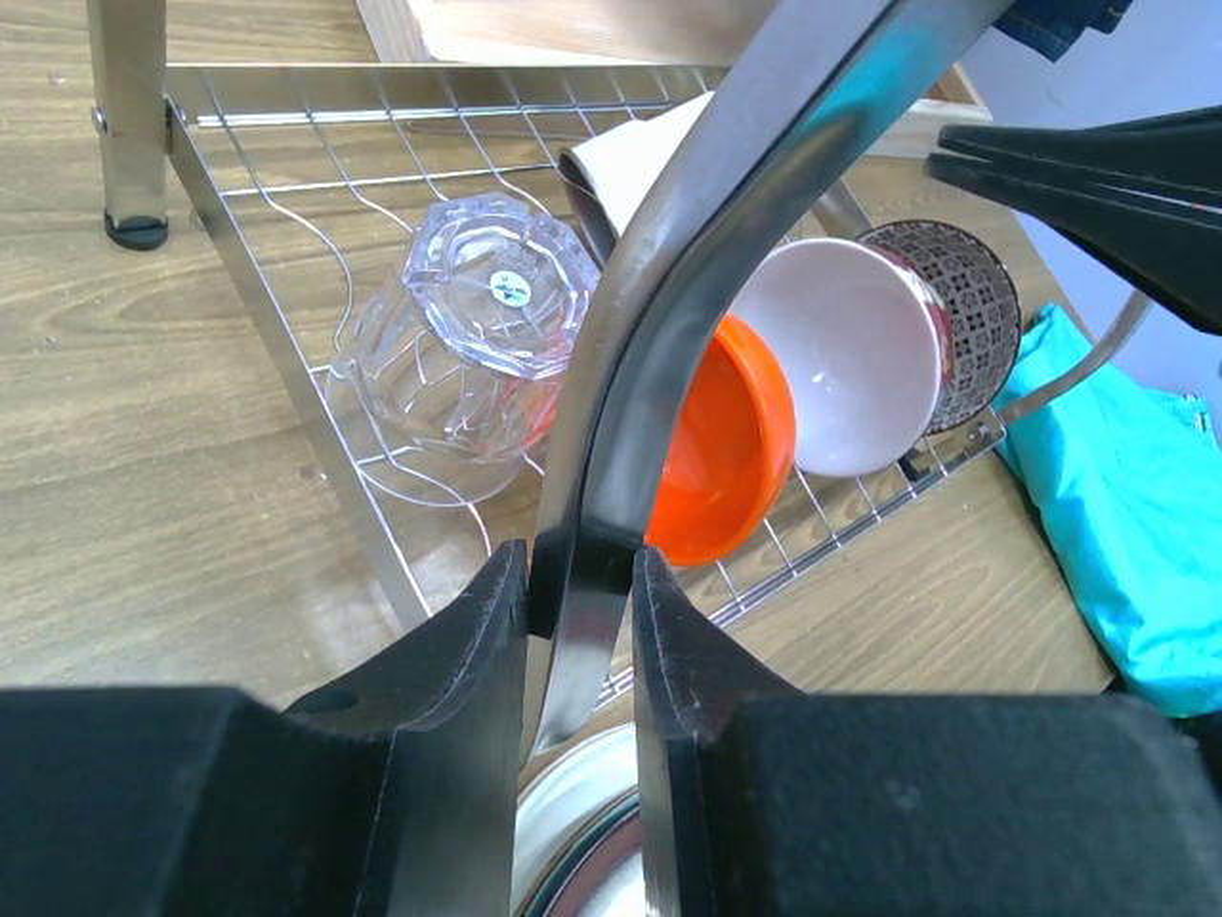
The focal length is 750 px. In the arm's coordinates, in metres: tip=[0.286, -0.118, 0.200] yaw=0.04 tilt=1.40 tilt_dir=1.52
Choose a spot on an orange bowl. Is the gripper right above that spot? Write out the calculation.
Orange bowl: pixel (732, 447)
Where the gripper would land: (584, 561)
Error right in the image ≈ 0.097 m
Error up in the image ≈ 0.091 m
Image right, in the arm's axes = (cos(yaw), sin(yaw)) = (cos(0.04), sin(0.04)) = (0.999, 0.040)
Image up, in the arm's axes = (-sin(yaw), cos(yaw)) = (-0.040, 0.999)
Move = error right × image right + error up × image up = 0.097 × (0.999, 0.040) + 0.091 × (-0.040, 0.999) = (0.093, 0.095) m
New position = tip + move = (0.286, -0.118) + (0.093, 0.095) = (0.379, -0.023) m
Distance to move = √(0.093² + 0.095²) = 0.133 m
Lined up (within 0.02 m)? 0.133 ≥ 0.02, so no
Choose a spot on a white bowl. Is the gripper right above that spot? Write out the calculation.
White bowl: pixel (837, 310)
Where the gripper would land: (584, 561)
Error right in the image ≈ 0.152 m
Error up in the image ≈ 0.172 m
Image right, in the arm's axes = (cos(yaw), sin(yaw)) = (cos(0.04), sin(0.04)) = (0.999, 0.040)
Image up, in the arm's axes = (-sin(yaw), cos(yaw)) = (-0.040, 0.999)
Move = error right × image right + error up × image up = 0.152 × (0.999, 0.040) + 0.172 × (-0.040, 0.999) = (0.145, 0.178) m
New position = tip + move = (0.286, -0.118) + (0.145, 0.178) = (0.431, 0.060) m
Distance to move = √(0.145² + 0.178²) = 0.230 m
Lined up (within 0.02 m)? 0.230 ≥ 0.02, so no
